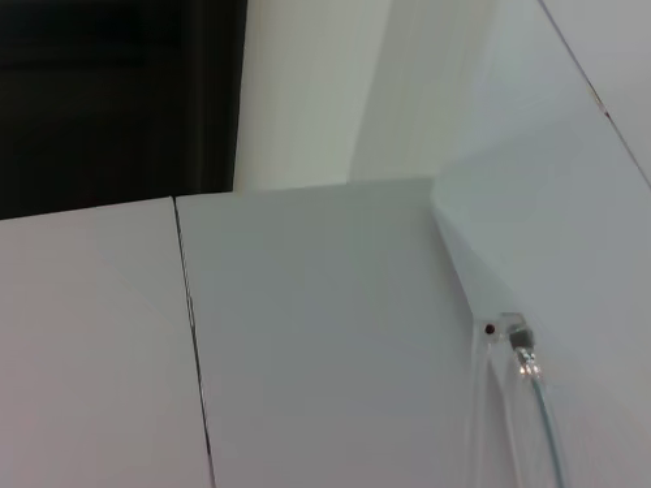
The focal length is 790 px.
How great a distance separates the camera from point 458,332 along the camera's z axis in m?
0.97

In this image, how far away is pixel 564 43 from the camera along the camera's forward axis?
28.38 inches

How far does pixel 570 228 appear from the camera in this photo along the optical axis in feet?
2.45

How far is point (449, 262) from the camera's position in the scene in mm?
1027

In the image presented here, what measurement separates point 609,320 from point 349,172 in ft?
2.95

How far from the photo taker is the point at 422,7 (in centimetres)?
115.7

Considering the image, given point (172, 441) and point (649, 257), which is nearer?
point (649, 257)

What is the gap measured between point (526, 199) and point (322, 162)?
962 millimetres

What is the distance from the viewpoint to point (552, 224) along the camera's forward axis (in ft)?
2.55

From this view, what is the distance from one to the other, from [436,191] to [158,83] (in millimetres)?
1952

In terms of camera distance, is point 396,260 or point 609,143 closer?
point 609,143

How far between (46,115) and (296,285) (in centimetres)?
217.0

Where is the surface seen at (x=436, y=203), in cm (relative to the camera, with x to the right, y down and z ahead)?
(15.1, -5.5, 106.3)

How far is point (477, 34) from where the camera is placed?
3.313ft

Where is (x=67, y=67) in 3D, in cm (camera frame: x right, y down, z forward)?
(-86.6, -59.5, 269.2)

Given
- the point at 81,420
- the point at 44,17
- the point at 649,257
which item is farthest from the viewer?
the point at 44,17

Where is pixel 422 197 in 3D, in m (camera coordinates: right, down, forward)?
(0.132, -0.064, 1.069)

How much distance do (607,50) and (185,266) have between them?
1.798 ft

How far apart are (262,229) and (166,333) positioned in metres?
0.18

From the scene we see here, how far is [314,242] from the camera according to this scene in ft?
3.31

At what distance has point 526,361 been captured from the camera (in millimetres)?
865

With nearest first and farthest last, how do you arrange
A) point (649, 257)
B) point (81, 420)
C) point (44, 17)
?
point (649, 257)
point (81, 420)
point (44, 17)

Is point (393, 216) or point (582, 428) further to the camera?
point (393, 216)
